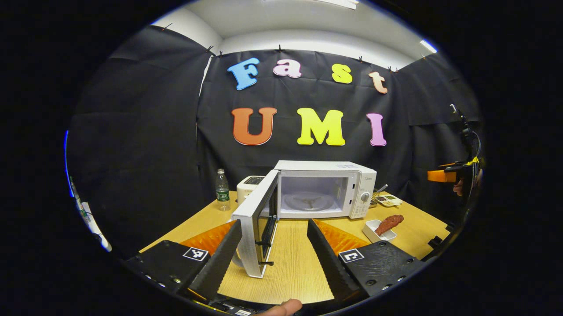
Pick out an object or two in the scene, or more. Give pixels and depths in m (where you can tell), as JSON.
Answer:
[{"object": "small white dish", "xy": [371, 228], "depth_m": 0.353}, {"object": "round glass plate", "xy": [308, 201]}, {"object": "open microwave", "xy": [323, 188]}]

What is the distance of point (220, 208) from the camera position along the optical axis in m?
0.58

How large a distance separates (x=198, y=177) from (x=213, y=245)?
94.5cm

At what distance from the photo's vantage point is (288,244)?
1.209 feet

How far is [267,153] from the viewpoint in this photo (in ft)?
3.06

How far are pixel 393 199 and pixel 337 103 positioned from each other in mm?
839

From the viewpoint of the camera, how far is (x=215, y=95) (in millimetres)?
867

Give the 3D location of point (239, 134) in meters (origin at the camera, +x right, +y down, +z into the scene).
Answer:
(-0.273, -0.201, 0.914)

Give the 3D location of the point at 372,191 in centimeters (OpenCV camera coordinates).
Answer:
(36.4, 14.1, 45.4)

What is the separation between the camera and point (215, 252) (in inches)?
2.81

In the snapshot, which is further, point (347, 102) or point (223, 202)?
point (347, 102)

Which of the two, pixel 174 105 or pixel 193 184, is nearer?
pixel 174 105

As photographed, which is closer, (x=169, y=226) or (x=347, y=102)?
(x=169, y=226)

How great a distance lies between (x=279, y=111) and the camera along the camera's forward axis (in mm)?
916

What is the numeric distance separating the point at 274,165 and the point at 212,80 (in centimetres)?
90.3

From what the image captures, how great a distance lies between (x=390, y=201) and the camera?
1.906ft

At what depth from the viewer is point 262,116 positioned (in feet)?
2.99

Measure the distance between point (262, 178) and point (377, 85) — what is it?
1305mm
